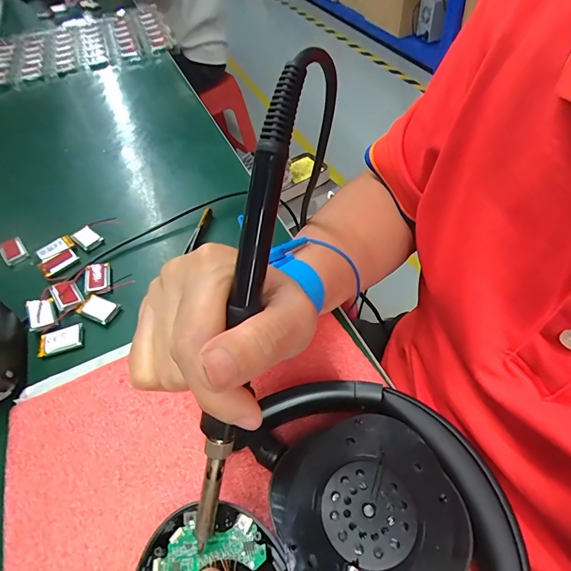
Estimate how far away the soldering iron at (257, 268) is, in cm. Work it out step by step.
Edges: (334, 66), (196, 540)
True span parallel to the image plane ~ 20.4 cm
Span in pixels = sqrt((334 - 196)**2 + (540 - 66)**2) = 494 px
Focal length ~ 380 px
Distance = focal length * true span / span in pixels = 380 * 20.4 / 494 = 15.7 cm
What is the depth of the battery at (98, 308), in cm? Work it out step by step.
Edges: (82, 303), (114, 317)
True span parallel to the image plane ~ 2.8 cm
Span in pixels = sqrt((114 - 82)**2 + (317 - 303)**2) = 35 px
Distance = focal length * true span / span in pixels = 380 * 2.8 / 35 = 30.4 cm
